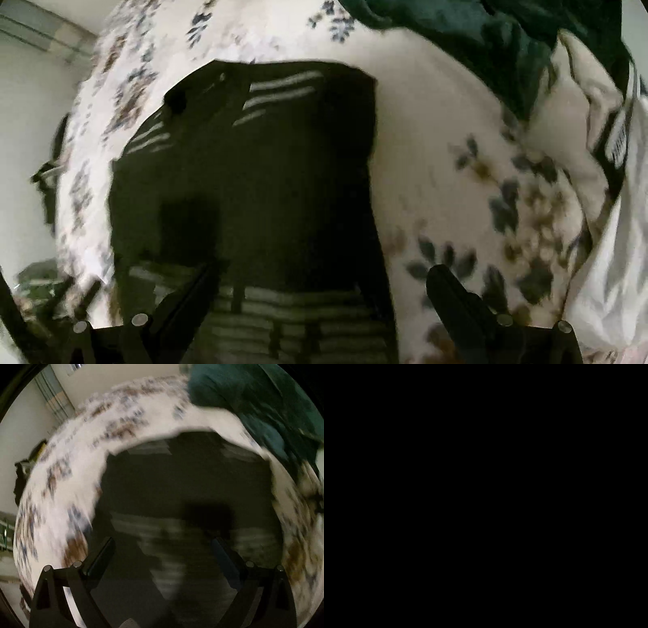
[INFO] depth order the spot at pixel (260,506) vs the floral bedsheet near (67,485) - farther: floral bedsheet near (67,485)
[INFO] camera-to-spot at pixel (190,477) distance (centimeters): 25.2
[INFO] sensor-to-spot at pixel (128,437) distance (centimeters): 38.3
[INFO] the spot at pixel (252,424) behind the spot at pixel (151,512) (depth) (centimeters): 4.4
